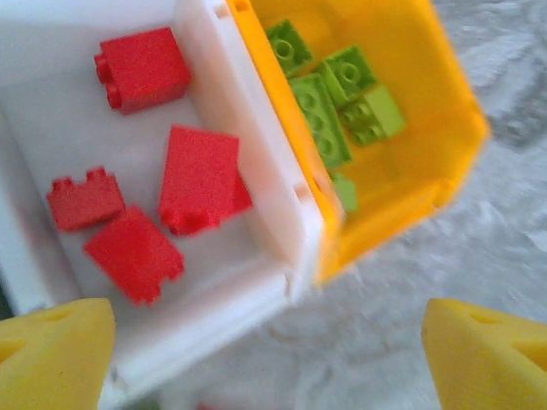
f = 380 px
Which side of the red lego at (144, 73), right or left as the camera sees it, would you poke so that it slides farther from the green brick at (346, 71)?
right

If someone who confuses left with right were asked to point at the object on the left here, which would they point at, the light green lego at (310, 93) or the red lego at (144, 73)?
the light green lego

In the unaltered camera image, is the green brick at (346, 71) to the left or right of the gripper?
right

